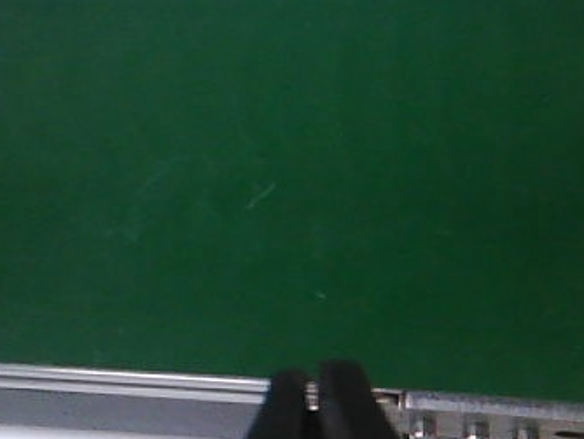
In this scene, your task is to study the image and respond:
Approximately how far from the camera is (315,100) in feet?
0.96

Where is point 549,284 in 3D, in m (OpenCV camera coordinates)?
(0.075, 0.019, 0.251)

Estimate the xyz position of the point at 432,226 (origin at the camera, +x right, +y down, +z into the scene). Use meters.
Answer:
(0.043, 0.002, 0.265)

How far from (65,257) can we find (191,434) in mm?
85

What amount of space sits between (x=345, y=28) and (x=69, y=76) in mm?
100

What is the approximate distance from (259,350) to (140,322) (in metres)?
0.04

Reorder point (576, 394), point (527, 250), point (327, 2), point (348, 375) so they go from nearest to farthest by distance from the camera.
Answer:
point (348, 375), point (576, 394), point (527, 250), point (327, 2)

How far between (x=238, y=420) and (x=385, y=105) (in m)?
0.12

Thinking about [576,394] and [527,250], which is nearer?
[576,394]

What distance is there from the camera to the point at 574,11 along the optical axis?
0.970 ft

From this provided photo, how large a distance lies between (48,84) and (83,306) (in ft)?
0.29

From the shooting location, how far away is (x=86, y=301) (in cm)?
26.8

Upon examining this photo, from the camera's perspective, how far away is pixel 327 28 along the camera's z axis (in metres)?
0.30

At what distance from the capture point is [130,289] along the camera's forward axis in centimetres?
26.8

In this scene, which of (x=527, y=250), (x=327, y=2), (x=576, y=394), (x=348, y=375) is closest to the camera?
(x=348, y=375)

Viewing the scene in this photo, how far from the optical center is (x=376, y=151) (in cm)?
28.0

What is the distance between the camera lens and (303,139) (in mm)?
285

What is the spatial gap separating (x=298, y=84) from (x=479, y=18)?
6.8cm

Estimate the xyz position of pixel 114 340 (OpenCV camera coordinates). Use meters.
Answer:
(-0.053, 0.036, 0.261)

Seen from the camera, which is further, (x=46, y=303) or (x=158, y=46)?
(x=158, y=46)

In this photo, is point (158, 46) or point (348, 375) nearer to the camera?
point (348, 375)

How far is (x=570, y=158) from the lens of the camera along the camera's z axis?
0.27 meters

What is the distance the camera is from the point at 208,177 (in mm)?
283
